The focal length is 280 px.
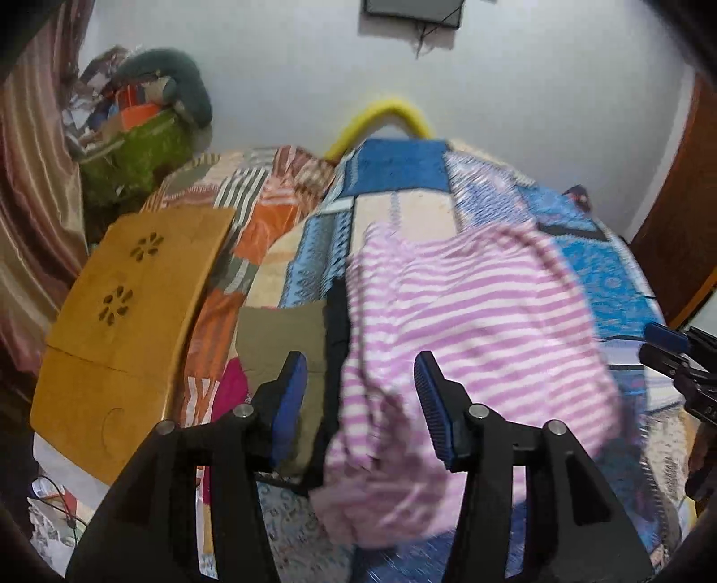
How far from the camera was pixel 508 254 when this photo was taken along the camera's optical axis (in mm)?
236

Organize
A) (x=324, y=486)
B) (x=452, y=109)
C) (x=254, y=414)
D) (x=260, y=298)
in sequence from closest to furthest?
(x=254, y=414) < (x=324, y=486) < (x=260, y=298) < (x=452, y=109)

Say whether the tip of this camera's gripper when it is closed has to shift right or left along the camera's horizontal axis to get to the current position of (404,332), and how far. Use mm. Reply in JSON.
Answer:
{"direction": "right", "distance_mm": 33}

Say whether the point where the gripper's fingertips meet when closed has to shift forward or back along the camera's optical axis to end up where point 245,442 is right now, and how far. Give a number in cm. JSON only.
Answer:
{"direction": "back", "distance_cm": 6.8}

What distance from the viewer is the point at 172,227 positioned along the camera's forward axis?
1.363 feet

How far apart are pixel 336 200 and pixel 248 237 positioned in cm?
20.7

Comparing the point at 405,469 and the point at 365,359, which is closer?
the point at 405,469

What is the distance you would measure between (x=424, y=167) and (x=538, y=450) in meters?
0.477

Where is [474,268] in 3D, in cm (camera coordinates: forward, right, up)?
(23.1, 10.4, 2.1)

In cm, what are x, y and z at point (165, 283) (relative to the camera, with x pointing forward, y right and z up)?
(33.5, -28.6, 1.1)

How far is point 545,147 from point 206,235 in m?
1.580

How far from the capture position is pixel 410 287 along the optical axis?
22.2 cm

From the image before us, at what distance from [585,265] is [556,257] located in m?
0.249

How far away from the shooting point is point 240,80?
0.862 meters

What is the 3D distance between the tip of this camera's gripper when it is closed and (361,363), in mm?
51

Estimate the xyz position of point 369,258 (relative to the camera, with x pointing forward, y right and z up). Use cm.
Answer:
(24.3, 0.9, 2.9)

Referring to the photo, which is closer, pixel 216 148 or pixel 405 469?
pixel 405 469

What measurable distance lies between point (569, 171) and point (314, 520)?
1.851 meters

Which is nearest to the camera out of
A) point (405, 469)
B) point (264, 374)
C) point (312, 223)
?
point (405, 469)

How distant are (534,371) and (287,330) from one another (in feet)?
0.694

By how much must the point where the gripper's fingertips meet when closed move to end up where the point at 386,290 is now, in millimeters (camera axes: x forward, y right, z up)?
(87, 22, 35)

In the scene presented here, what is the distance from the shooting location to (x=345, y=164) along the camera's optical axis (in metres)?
0.552

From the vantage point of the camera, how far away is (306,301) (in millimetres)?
330

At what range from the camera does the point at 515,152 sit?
1.134 metres

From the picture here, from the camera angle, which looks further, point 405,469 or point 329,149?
point 329,149

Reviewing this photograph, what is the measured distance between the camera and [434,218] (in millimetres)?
384

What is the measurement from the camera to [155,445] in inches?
2.07
